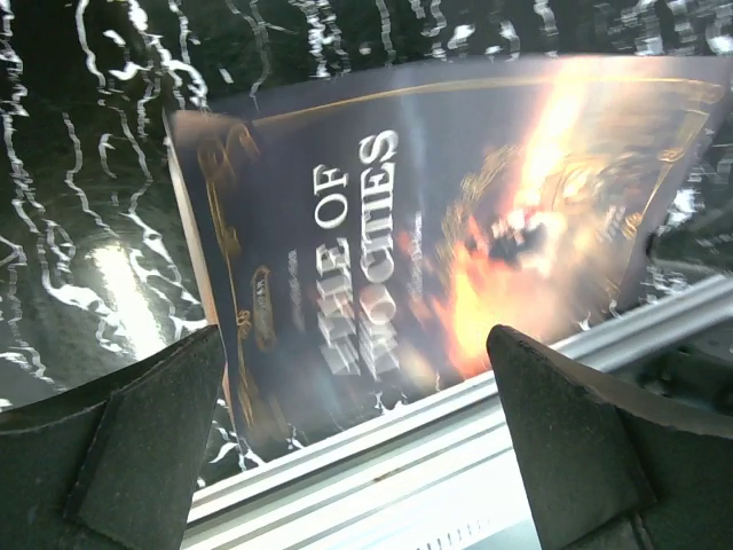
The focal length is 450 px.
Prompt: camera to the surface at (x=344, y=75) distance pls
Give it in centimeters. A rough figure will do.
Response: 33 cm

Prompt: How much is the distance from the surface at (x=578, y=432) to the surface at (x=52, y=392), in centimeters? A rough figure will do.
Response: 34 cm

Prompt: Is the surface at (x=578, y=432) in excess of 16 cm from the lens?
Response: No

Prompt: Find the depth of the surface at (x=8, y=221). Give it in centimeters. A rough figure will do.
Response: 28 cm

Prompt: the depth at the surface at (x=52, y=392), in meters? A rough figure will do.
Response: 0.31 m

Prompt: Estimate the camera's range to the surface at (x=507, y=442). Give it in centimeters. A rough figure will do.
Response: 43 cm

